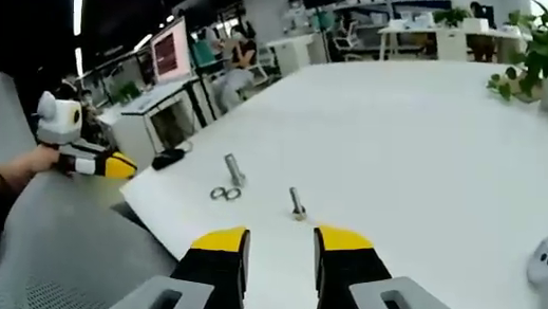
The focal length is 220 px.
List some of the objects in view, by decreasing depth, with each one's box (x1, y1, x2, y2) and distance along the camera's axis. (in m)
1. white office chair: [334, 21, 366, 61], 4.447 m
2. white office chair: [257, 47, 276, 68], 3.972 m
3. white desk: [264, 34, 327, 77], 3.624 m
4. white desk: [98, 77, 214, 169], 1.807 m
5. computer monitor: [152, 18, 191, 83], 0.844 m
6. metal bolt: [225, 153, 246, 188], 0.434 m
7. metal ring: [225, 187, 242, 201], 0.419 m
8. metal bolt: [289, 187, 306, 221], 0.317 m

